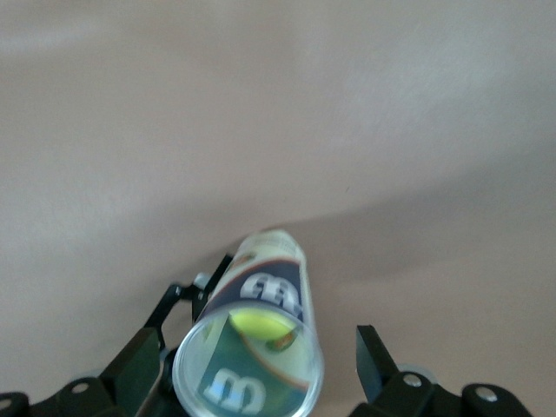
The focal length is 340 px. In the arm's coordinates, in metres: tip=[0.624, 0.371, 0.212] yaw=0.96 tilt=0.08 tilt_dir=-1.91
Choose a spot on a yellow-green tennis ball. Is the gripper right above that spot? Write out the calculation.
Yellow-green tennis ball: at (263, 325)
Going straight down, the gripper lands at: (261, 319)
Offset right in the picture ≈ 0.000 m
Offset up in the picture ≈ -0.006 m
Picture right, in the arm's axes = (cos(yaw), sin(yaw)) = (cos(0.96), sin(0.96)) = (0.574, 0.819)
Picture up, in the arm's axes = (-sin(yaw), cos(yaw)) = (-0.819, 0.574)
Move = offset right × picture right + offset up × picture up = 0.000 × (0.574, 0.819) + (-0.006) × (-0.819, 0.574) = (0.005, -0.003) m
Target = tip + move = (0.624, 0.371) + (0.005, -0.003) = (0.629, 0.368) m
Distance to move = √(0.005² + (-0.003)²) = 0.006 m
Lined up (within 0.02 m)? 0.006 < 0.02, so yes
